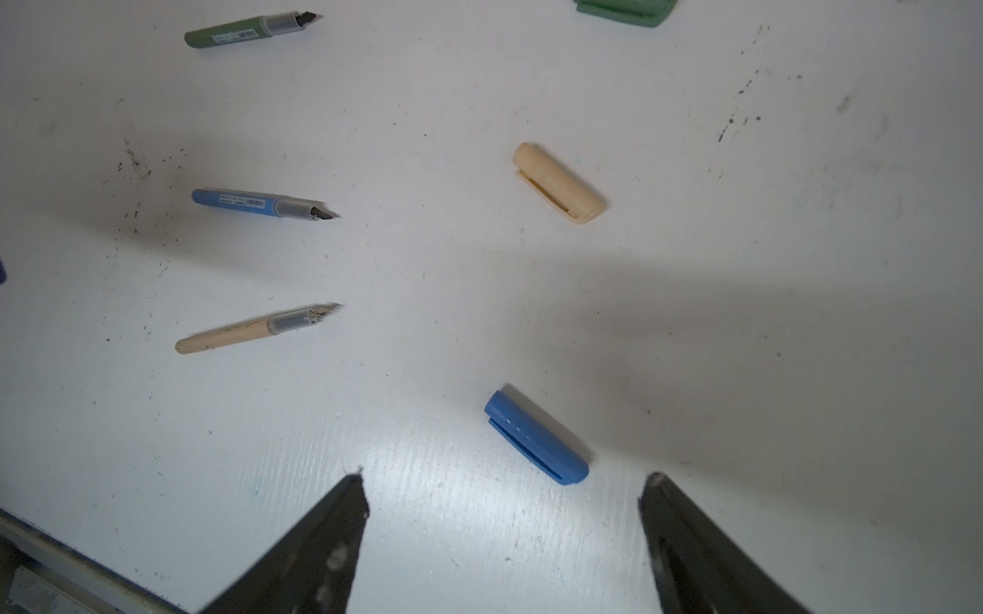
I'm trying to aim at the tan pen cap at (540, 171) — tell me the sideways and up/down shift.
The move is 0.023m right and 0.060m up.
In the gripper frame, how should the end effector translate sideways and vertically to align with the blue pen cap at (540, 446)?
The in-plane displacement from the gripper axis to the blue pen cap at (540, 446) amounts to 0.020m right and 0.051m down.
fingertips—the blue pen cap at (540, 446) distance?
The fingertips are 0.081m from the blue pen cap at (540, 446).
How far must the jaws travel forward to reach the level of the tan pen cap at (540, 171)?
Around 0.139m to go.
